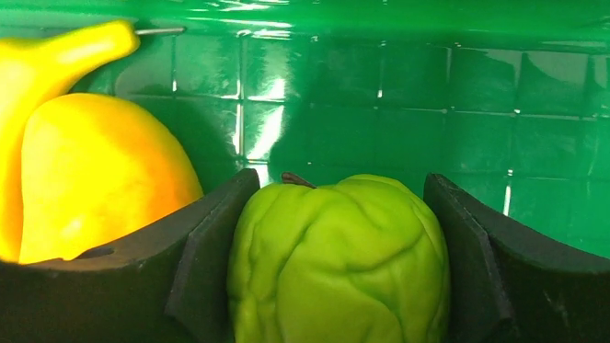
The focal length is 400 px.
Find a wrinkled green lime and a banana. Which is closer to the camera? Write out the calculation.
Wrinkled green lime: at (339, 264), depth: about 8.7 cm
Banana: at (18, 94), depth: about 13.7 cm
Compare the depths: 8.7 < 13.7
Closer: wrinkled green lime
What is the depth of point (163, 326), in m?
0.067
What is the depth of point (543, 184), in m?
0.163
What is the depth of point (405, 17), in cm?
14.6
